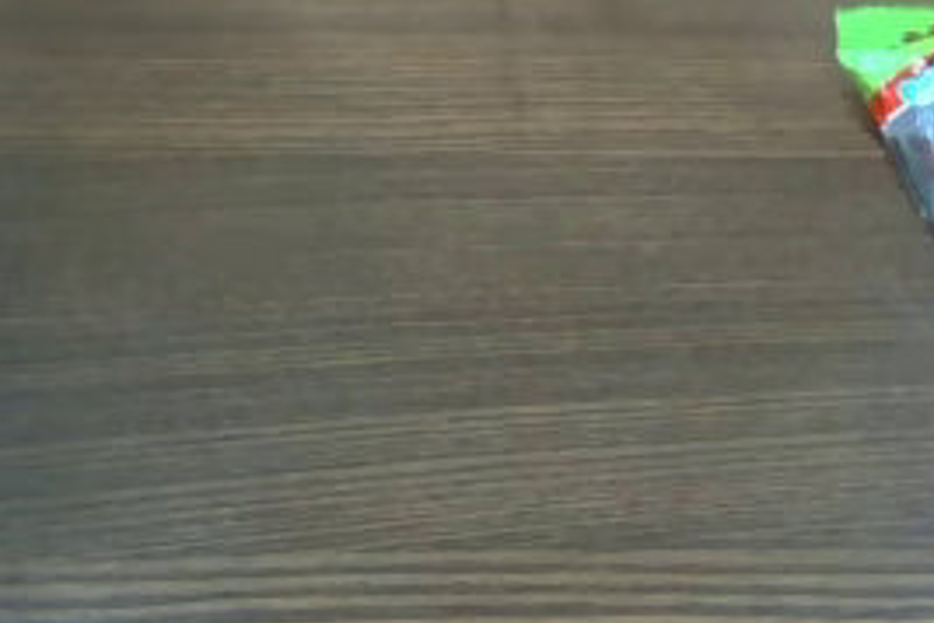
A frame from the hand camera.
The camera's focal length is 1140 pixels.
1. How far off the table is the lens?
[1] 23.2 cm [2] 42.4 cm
[1] 23.2 cm
